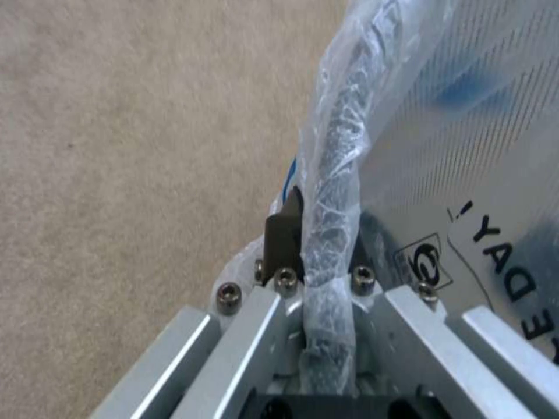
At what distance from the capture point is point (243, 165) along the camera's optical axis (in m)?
0.395

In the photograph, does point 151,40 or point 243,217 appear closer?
point 243,217

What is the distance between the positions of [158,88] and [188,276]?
209mm

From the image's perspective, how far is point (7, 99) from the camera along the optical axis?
361mm

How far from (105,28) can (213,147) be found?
21.4cm

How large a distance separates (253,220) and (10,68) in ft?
1.178

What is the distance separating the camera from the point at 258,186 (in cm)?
39.1

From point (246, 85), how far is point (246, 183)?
0.120 metres

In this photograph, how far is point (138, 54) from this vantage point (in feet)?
1.342

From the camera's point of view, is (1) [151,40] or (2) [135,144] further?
(1) [151,40]

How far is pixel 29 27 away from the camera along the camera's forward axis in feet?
1.284

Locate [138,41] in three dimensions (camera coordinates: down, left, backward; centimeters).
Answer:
(-18.9, 21.0, -41.5)

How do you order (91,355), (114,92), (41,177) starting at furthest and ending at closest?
(114,92), (41,177), (91,355)

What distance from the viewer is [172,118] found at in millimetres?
394

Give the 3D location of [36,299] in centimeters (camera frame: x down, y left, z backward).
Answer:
(7.4, 27.2, -31.0)

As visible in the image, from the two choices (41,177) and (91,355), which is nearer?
(91,355)

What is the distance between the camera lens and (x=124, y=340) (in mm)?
316

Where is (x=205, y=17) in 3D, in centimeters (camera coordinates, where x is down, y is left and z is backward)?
(-23.1, 11.8, -44.5)

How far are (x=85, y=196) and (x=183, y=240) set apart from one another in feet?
0.418

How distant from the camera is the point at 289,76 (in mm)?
444

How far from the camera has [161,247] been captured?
348mm

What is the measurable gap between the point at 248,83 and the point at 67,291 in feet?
1.018

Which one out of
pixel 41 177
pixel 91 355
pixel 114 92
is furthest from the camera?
pixel 114 92
